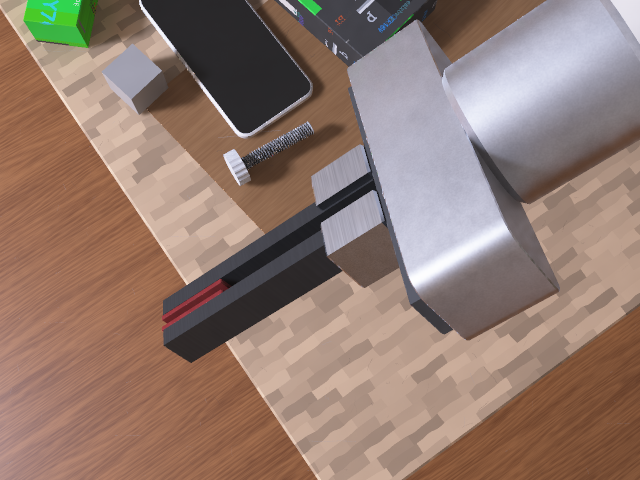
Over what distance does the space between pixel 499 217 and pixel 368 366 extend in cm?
41.2

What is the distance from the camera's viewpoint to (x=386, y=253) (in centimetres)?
33.2

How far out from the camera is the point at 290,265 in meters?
0.346

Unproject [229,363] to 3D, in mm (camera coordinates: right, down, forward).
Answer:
(-158, 215, 1483)

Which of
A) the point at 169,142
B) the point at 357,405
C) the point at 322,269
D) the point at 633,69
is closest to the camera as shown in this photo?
the point at 633,69

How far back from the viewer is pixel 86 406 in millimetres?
1461

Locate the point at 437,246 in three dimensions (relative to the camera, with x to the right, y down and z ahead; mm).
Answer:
(39, 2, 284)

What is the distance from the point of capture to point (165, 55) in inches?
28.68

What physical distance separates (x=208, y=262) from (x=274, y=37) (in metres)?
0.200

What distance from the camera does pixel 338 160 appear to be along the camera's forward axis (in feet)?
1.172

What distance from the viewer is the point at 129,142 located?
710 millimetres

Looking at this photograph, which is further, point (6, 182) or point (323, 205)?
point (6, 182)

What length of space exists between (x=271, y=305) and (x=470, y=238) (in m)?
0.112

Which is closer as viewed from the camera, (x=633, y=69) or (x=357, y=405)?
(x=633, y=69)

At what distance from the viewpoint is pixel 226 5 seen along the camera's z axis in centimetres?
72.9

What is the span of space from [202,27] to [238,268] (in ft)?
1.347

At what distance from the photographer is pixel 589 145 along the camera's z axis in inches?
11.78
